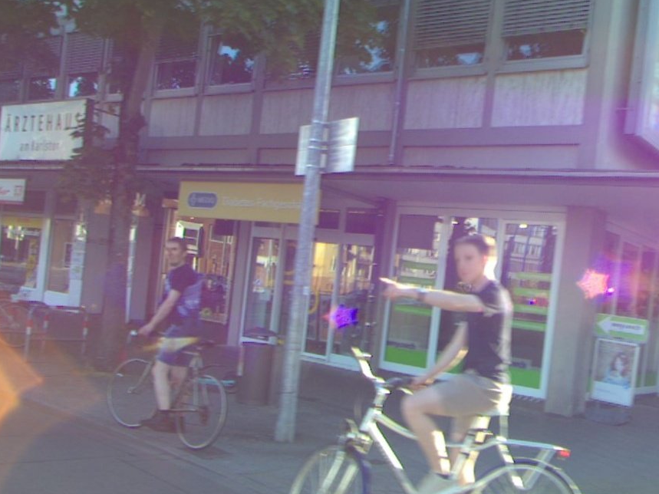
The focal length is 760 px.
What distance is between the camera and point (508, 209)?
1178cm

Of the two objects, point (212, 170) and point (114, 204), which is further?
point (212, 170)

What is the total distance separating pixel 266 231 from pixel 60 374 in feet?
18.2

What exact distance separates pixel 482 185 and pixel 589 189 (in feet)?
5.10

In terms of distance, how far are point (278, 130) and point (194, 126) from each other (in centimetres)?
256

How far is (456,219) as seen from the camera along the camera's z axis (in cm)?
1250

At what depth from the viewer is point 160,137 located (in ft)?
58.6

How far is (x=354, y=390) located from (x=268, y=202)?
340 centimetres

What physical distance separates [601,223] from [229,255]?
9.17 m

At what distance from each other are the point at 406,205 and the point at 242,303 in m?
4.32

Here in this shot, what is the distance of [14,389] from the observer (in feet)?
31.6

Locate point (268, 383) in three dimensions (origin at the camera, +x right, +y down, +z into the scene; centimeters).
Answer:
(-59, 132, 763)

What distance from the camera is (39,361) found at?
12.0 m

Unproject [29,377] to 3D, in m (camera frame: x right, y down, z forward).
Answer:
(-3.84, 1.66, 10.41)

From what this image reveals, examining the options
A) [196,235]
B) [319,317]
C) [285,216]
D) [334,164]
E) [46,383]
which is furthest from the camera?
[196,235]

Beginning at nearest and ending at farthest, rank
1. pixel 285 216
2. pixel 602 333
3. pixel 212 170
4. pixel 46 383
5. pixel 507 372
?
pixel 507 372 → pixel 46 383 → pixel 602 333 → pixel 285 216 → pixel 212 170

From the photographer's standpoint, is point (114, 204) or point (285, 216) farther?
point (285, 216)

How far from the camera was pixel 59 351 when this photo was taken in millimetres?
13515

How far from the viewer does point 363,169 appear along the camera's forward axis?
11482 mm

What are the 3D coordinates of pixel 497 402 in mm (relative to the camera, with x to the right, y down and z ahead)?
(924, 820, 4038)

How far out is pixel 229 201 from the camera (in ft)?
45.0

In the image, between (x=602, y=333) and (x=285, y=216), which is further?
(x=285, y=216)

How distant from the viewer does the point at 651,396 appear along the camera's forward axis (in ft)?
45.4
